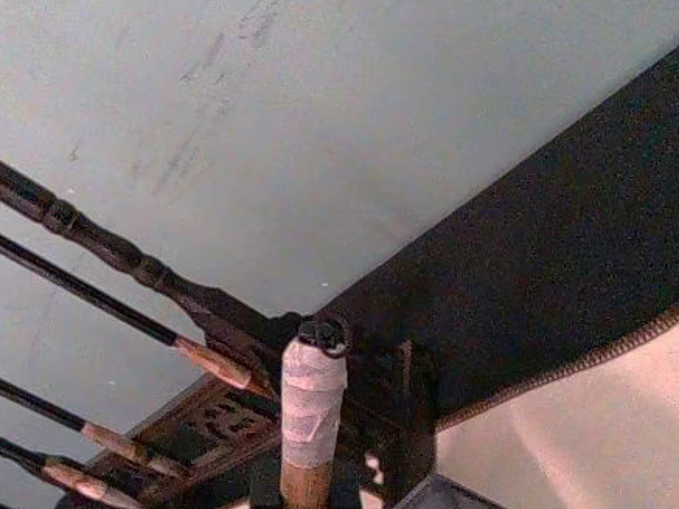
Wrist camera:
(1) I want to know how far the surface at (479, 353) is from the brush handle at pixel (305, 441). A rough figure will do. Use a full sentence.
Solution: The distance from the surface at (479, 353) to the brush handle at pixel (305, 441) is 0.20 m.
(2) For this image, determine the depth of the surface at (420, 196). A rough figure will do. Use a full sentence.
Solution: The camera's distance to the surface at (420, 196) comes out to 0.41 m.
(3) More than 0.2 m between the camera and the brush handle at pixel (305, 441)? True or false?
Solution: False.
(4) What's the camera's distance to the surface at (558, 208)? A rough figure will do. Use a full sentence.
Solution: Measured from the camera, the surface at (558, 208) is 0.33 m away.
